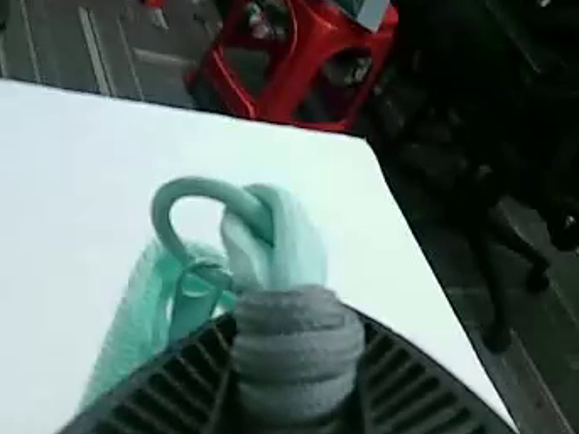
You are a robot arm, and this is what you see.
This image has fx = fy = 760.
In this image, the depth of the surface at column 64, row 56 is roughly 178cm.
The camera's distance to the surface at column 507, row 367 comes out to 183cm.
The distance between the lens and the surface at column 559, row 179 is 157cm.
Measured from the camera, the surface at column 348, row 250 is 60cm away.
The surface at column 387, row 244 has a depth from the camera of 63cm.
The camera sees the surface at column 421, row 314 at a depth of 59cm.
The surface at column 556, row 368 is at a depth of 191cm.
